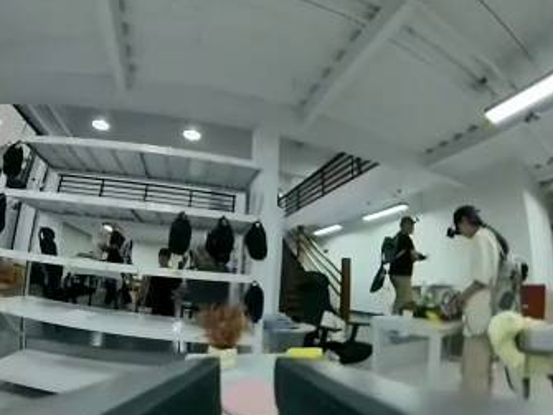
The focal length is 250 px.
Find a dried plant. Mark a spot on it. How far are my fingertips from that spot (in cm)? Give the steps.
Where the fingertips would meet: at (260, 347), depth ≈ 11.0 cm
Dried plant: at (225, 323), depth ≈ 86.2 cm
Forward = object depth - fingertip depth = 86.2 - 11.0 = 75.2 cm
Right of the fingertips ≈ -7.2 cm
Down from the fingertips ≈ 26.9 cm
Straight-line distance = √(forward² + right² + down²) = √(75.2² + (-7.2)² + 26.9²) = 80.2 cm
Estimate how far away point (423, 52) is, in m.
1.521
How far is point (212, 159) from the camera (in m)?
1.745
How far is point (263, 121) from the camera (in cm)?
250.4
